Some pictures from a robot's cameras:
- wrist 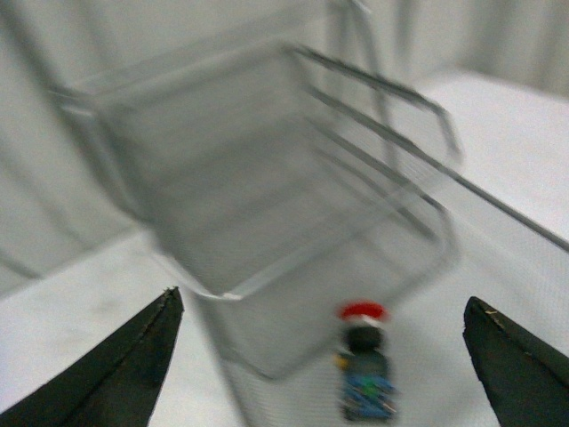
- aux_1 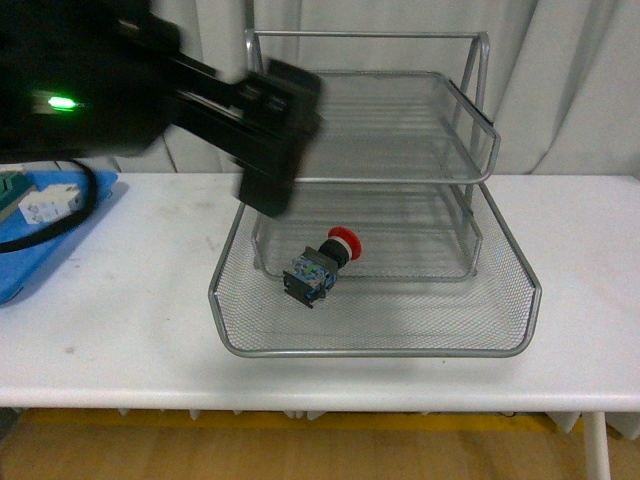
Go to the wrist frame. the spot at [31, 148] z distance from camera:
17 inches.
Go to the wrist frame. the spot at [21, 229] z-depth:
19 inches.
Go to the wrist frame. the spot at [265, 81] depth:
20 inches.
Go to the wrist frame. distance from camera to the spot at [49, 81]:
15 inches.
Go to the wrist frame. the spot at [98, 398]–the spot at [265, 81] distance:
19 inches.
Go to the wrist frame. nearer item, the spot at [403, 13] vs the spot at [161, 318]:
The spot at [161, 318].
